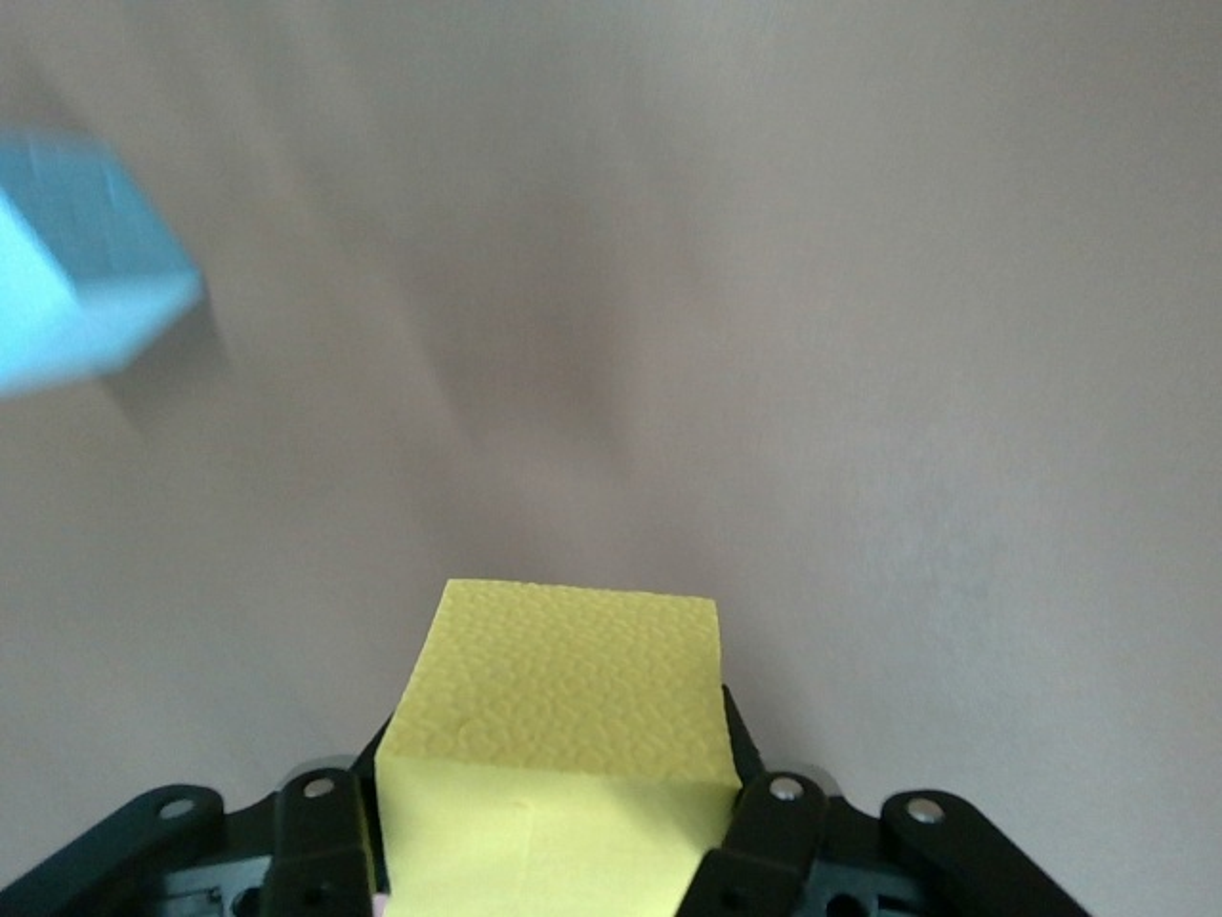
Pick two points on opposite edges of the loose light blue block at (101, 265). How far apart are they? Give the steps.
Real span ≈ 8.9 cm
Edge pixels: (101, 146), (101, 373)
Span in pixels = 373 - 146 = 227 px
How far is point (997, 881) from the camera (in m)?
0.092
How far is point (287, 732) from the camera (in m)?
0.372
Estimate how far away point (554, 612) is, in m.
0.155
